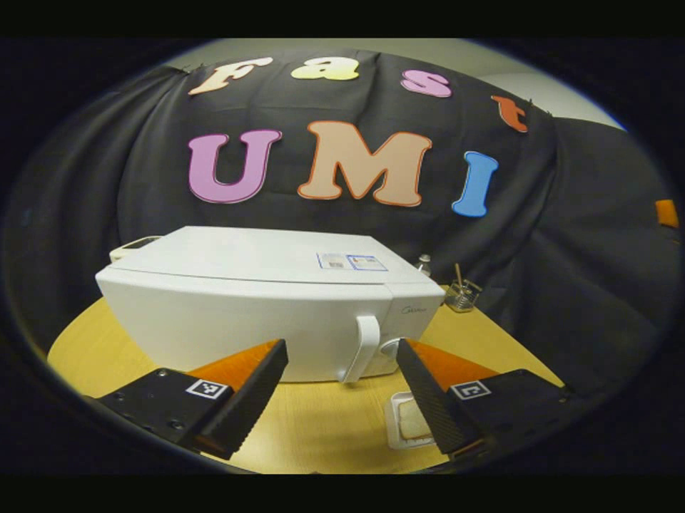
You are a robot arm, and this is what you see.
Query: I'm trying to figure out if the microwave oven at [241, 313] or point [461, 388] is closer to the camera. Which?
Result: point [461, 388]
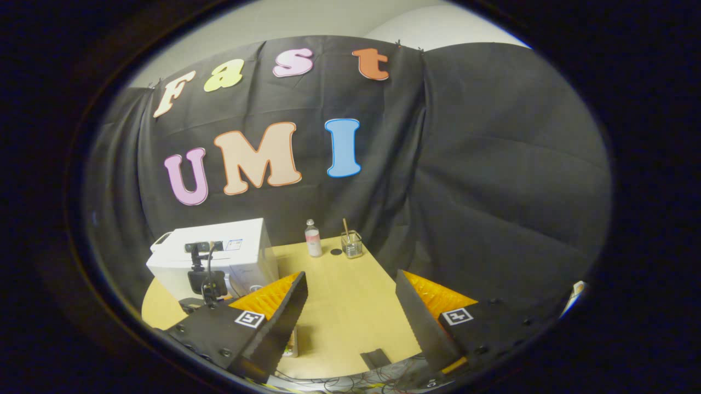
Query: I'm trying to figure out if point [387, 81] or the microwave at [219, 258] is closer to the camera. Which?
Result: the microwave at [219, 258]
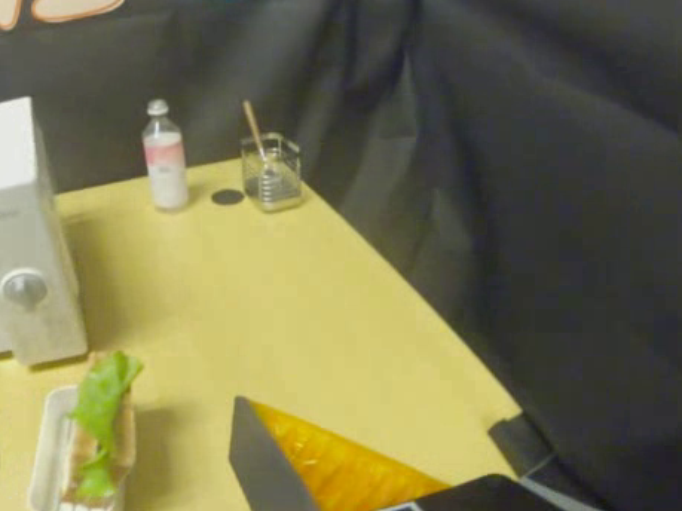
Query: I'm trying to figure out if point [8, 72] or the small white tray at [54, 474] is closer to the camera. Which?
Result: the small white tray at [54, 474]
